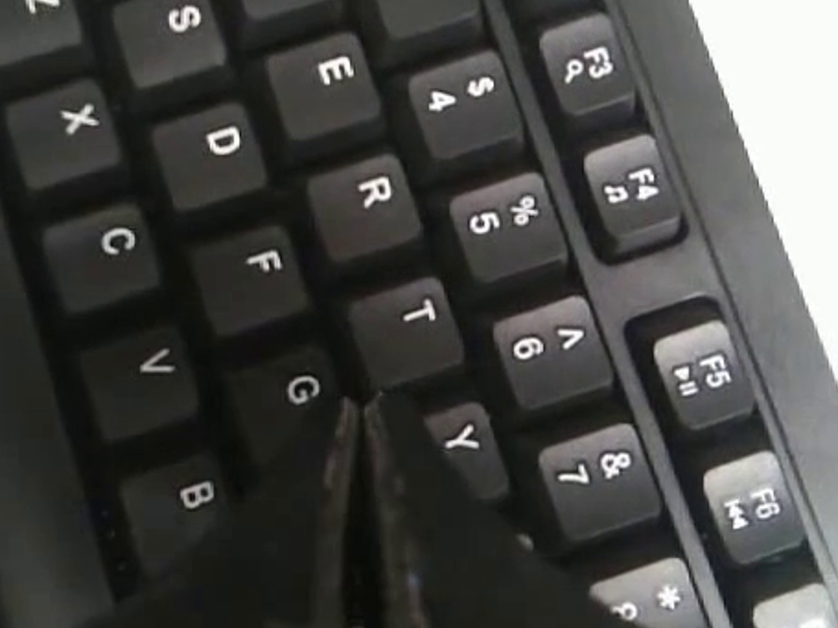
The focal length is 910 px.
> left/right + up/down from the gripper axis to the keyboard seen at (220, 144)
2.0 cm left and 4.3 cm up
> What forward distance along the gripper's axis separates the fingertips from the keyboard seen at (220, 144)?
roughly 2.9 cm
